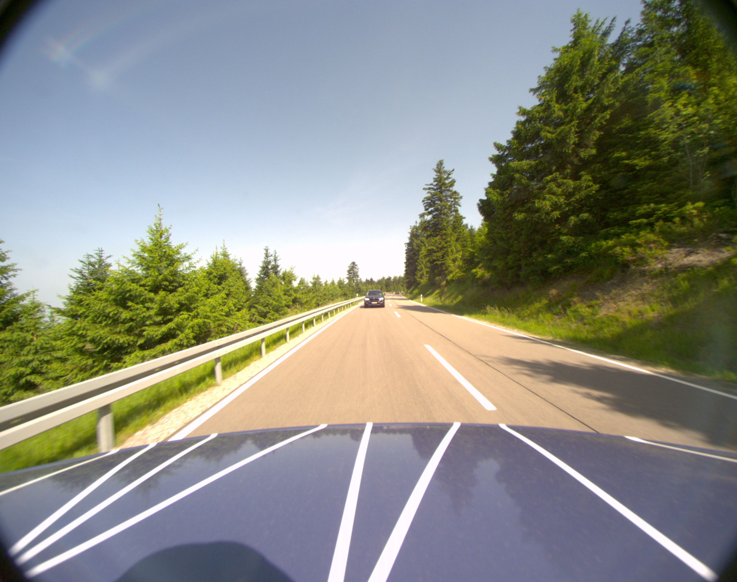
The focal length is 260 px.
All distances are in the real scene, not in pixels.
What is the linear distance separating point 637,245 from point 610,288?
67.1 inches

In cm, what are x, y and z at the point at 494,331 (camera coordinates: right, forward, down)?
(508, 1053, 151)

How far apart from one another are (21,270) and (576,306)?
1185 inches

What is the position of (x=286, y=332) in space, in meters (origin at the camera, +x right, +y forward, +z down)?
(-2.72, 8.41, 1.25)

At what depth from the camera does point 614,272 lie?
1018cm

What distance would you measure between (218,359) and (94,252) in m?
17.2

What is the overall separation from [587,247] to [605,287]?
2739 mm

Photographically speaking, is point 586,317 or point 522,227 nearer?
point 586,317

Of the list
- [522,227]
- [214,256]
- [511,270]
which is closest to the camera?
[522,227]

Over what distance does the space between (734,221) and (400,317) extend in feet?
42.3

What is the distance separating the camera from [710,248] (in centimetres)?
819

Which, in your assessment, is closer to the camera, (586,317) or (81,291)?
(586,317)

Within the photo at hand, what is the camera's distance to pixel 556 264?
1327 cm

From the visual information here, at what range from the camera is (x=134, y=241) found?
1068cm

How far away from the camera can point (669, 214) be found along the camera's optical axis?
9821 mm

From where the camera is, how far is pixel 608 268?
10.8 metres

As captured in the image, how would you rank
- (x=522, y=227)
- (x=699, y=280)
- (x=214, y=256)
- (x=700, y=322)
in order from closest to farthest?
(x=700, y=322) → (x=699, y=280) → (x=522, y=227) → (x=214, y=256)

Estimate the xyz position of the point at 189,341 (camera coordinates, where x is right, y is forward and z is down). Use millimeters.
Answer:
(-6469, 9278, 1697)

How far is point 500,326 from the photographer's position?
12.2 meters

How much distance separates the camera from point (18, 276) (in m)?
15.9

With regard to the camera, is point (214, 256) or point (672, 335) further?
point (214, 256)

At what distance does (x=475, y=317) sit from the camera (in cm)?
1581

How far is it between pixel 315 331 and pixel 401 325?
392cm
